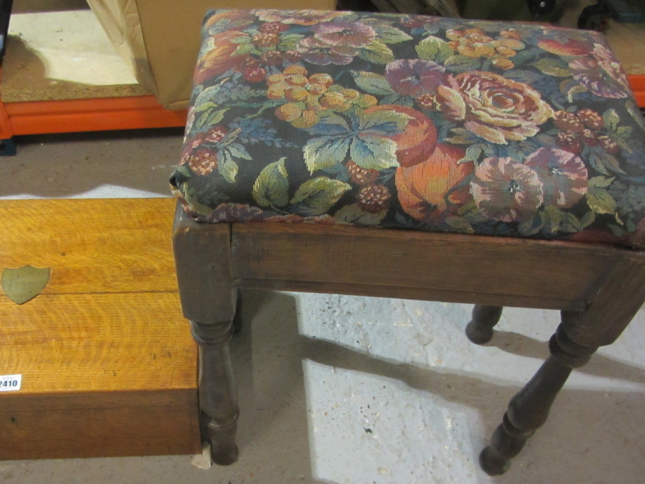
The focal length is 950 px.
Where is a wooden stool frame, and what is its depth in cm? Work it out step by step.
Location: (411, 274)
Edges: (180, 292), (643, 302)
Apparent span = sqrt((643 - 180)^2 + (302 - 292)^2) = 463 px
Actual span: about 48.2 cm
Distance = focal length * actual span / apparent span = 950 * 48.2 / 463 = 98.9 cm
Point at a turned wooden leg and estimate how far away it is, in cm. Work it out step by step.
Location: (209, 325)
Edges: (179, 207), (226, 464)
Apparent span = sqrt((226 - 179)^2 + (464 - 207)^2) = 261 px
Actual span: about 28.1 cm
Distance = focal length * actual span / apparent span = 950 * 28.1 / 261 = 102.3 cm
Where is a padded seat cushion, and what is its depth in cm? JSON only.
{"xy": [419, 129], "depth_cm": 95.8}
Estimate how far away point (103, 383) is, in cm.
118.6
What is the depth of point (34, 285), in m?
1.28
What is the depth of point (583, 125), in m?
0.98
